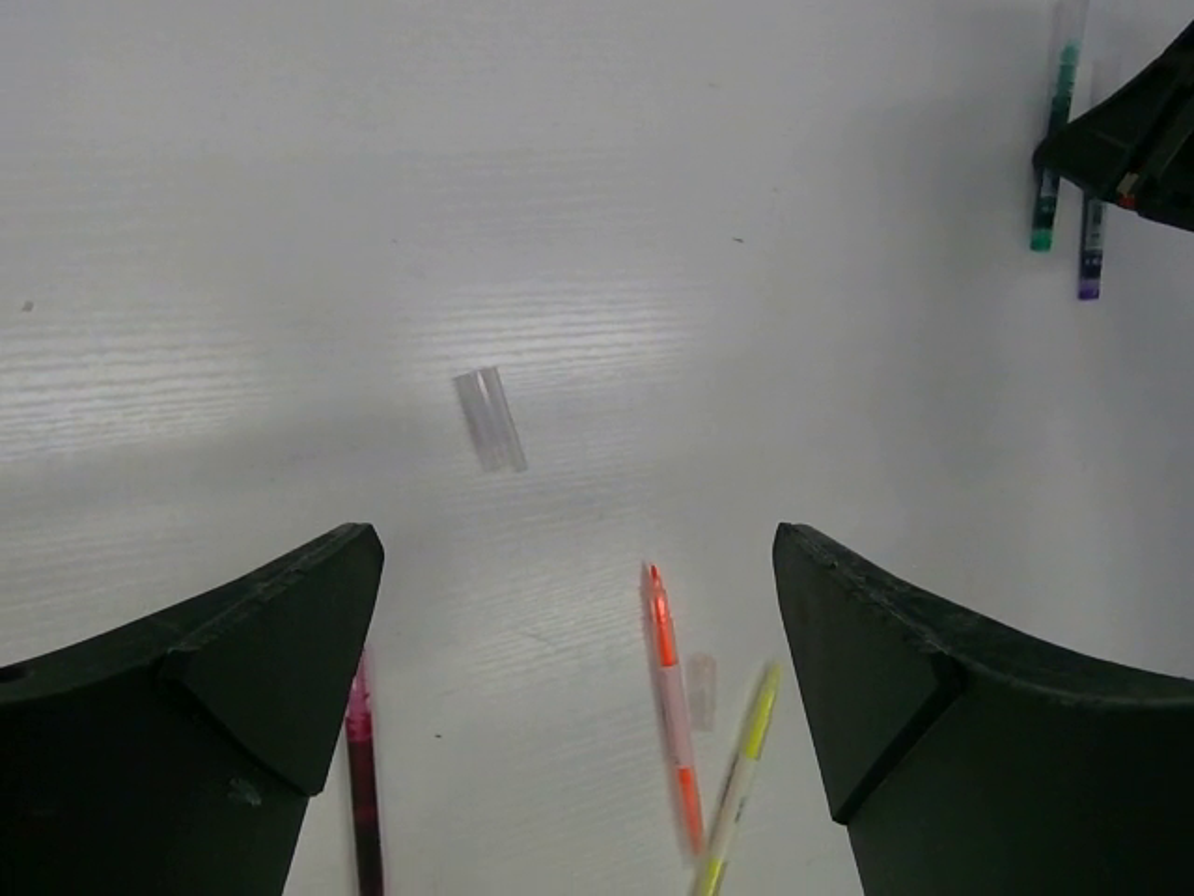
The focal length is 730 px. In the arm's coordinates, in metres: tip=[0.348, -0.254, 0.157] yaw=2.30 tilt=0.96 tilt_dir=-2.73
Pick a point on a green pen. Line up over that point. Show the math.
Green pen: pixel (1047, 185)
Where the gripper would land: (436, 503)
Offset right in the image ≈ 0.337 m
Offset up in the image ≈ 0.168 m
Image right, in the arm's axes = (cos(yaw), sin(yaw)) = (cos(2.30), sin(2.30)) = (-0.666, 0.746)
Image up, in the arm's axes = (-sin(yaw), cos(yaw)) = (-0.746, -0.666)
Move = offset right × image right + offset up × image up = 0.337 × (-0.666, 0.746) + 0.168 × (-0.746, -0.666) = (-0.350, 0.140) m
Target = tip + move = (0.348, -0.254) + (-0.350, 0.140) = (-0.002, -0.114) m
Distance to move = √((-0.350)² + 0.140²) = 0.377 m
Lined up already (within 0.02 m)? 0.377 ≥ 0.02, so no
